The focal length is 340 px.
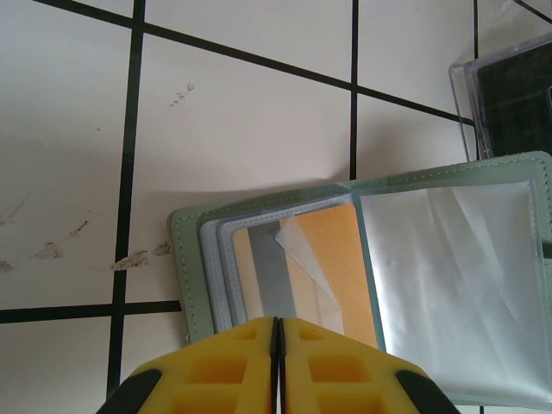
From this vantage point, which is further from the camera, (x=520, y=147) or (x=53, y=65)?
(x=520, y=147)

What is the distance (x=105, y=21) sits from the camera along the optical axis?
11.7cm

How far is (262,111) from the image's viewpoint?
14.3cm

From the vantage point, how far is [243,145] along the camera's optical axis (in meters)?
0.138

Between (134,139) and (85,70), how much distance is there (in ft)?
0.088

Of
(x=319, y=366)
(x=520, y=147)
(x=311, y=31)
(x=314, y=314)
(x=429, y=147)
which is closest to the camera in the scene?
(x=319, y=366)

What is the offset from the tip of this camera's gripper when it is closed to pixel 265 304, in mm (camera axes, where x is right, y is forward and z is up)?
(-5, 30, 0)

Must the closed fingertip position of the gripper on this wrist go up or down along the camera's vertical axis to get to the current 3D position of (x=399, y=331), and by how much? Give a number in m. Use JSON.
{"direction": "down", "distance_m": 0.020}

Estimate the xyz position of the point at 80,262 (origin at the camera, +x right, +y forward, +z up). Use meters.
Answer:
(-0.063, 0.109, -0.017)

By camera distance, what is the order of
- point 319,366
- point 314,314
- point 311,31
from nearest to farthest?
point 319,366 < point 314,314 < point 311,31

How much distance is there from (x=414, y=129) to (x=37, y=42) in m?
0.171

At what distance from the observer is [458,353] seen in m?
0.141

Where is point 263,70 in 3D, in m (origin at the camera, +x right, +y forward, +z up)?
(-0.005, 0.144, 0.059)

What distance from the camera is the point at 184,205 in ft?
0.413

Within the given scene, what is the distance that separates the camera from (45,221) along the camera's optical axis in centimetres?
10.5

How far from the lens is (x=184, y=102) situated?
12.8 cm

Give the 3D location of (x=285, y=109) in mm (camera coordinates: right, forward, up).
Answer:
(5, 148, 43)

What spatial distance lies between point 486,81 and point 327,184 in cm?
14.5

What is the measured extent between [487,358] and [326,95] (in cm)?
13.1

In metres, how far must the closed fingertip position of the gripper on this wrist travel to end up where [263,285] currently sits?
0.031

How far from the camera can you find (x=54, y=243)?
106 mm

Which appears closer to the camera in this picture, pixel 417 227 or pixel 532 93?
pixel 417 227

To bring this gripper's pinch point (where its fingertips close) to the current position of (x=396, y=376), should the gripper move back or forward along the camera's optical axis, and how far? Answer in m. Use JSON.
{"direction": "back", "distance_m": 0.032}

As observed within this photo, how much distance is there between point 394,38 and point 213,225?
0.145 m

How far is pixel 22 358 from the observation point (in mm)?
101

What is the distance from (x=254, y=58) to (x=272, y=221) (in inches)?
2.77
